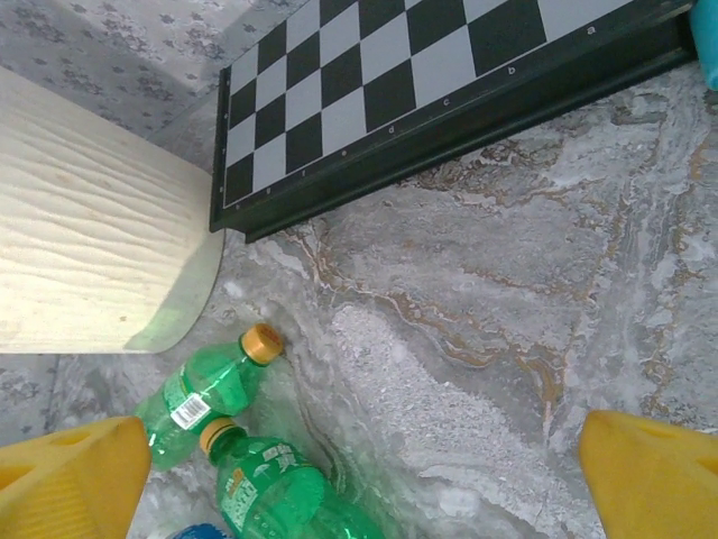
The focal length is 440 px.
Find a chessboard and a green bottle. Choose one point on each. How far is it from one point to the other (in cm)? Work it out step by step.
Chessboard: pixel (352, 96), depth ≈ 31.0 cm
Green bottle: pixel (215, 384), depth ≈ 33.3 cm
Difference in the image plane ≈ 23.5 cm
Depth difference = 33.3 − 31.0 = 2.3 cm
Distance = √(difference in the image plane² + depth difference²) = √(23.5² + 2.3²) = 23.6 cm
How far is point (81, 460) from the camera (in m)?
0.073
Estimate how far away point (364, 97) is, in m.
0.303
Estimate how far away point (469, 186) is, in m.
0.282
